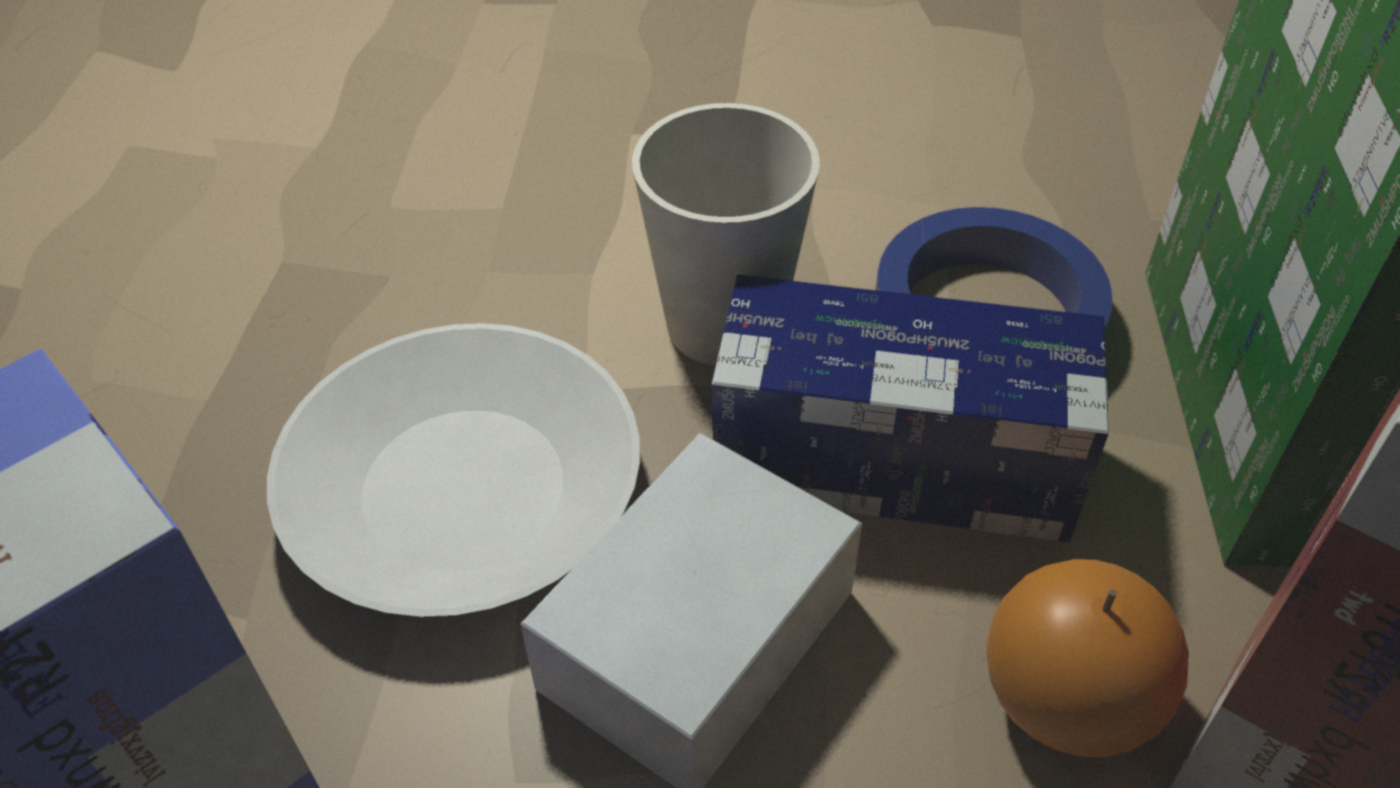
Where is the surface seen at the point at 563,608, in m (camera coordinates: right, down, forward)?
(-0.046, 0.072, 0.435)

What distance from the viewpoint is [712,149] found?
55.2 cm

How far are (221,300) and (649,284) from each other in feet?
0.654

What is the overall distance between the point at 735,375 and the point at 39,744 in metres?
0.265

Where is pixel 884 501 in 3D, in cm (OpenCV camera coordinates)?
(7.2, 4.2, 50.7)

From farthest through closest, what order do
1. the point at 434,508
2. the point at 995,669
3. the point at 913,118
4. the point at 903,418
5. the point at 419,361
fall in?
the point at 913,118, the point at 419,361, the point at 434,508, the point at 903,418, the point at 995,669

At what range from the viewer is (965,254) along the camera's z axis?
1.989ft

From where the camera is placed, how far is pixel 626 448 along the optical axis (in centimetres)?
51.1

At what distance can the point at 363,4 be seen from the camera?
76.3cm

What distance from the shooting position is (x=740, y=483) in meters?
0.469

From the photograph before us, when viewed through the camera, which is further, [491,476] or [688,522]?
[491,476]

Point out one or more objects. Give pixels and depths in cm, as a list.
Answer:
- box [916,403]: 46.4 cm
- plate [453,469]: 52.8 cm

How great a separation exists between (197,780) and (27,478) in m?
0.091

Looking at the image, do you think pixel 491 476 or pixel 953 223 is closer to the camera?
pixel 491 476

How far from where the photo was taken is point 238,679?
1.006ft

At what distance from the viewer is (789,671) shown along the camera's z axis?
0.467 metres

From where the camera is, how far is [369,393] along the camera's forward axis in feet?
1.774

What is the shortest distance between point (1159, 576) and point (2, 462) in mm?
397
